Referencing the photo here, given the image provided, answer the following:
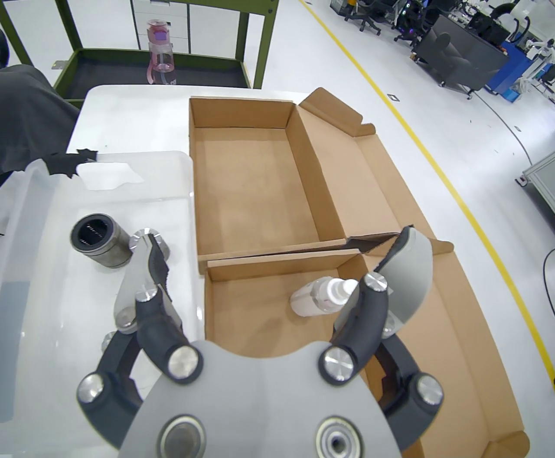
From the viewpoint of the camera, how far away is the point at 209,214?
1.156 ft

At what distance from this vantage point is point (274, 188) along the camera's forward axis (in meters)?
0.401

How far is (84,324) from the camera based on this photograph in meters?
0.253

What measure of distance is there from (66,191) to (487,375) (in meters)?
0.729

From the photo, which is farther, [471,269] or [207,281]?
[471,269]

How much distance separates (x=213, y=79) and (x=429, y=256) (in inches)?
40.36

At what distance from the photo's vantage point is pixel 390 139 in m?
1.635

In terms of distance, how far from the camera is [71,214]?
12.22 inches

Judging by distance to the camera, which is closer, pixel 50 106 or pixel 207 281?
pixel 207 281

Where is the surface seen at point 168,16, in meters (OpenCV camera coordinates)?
(-0.723, -1.431, 1.334)

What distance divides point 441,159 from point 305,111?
1.863 m

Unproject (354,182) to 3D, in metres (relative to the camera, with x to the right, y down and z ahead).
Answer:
(0.160, -0.076, 0.405)

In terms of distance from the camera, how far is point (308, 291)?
245mm

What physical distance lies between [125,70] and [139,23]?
105.3 centimetres

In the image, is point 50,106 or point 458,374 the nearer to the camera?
point 458,374

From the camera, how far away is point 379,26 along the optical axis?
3.265 metres

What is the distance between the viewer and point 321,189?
0.356 meters

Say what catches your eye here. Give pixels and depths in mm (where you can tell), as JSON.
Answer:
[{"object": "dark cylindrical bearing", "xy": [99, 241]}, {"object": "pink bottle", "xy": [159, 65], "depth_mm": 691}, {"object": "clear bin", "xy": [26, 278]}, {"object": "small white bottle", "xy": [319, 299], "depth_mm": 221}]
